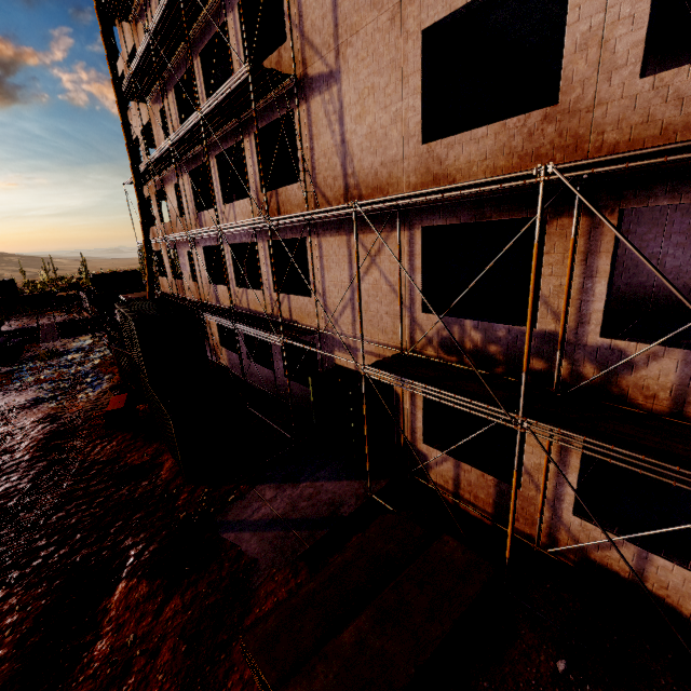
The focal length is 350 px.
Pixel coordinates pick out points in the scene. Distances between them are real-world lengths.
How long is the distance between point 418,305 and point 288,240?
8.61m

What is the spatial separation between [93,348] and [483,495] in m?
33.4

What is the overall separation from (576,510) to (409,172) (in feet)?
28.5

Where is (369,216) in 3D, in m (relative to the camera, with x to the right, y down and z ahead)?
(0.69, -3.68, 9.85)

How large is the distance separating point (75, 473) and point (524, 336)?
1568cm

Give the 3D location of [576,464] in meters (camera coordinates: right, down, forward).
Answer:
(4.78, 2.48, 7.17)

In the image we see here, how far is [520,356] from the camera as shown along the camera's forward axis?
24.6 ft

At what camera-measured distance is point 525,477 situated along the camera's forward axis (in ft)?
26.6

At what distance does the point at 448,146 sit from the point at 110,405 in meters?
16.3

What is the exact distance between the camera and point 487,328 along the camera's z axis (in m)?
7.94

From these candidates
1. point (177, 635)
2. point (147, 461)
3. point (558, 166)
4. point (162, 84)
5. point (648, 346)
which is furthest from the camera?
point (162, 84)

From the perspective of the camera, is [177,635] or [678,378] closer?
[678,378]

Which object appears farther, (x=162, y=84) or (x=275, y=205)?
(x=162, y=84)

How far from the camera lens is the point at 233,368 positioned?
21.3 meters

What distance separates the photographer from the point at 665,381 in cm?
575

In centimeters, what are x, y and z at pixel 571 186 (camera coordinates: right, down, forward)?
(302, -212, 461)

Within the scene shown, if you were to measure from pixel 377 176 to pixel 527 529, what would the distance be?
9.75 meters

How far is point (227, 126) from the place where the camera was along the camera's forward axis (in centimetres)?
1429

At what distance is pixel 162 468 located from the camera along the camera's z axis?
12.6 meters

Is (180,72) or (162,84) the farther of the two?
(162,84)

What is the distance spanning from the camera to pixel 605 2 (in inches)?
206

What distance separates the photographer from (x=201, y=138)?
615 inches

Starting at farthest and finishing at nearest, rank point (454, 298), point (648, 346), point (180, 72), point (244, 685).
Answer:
point (180, 72) → point (454, 298) → point (244, 685) → point (648, 346)
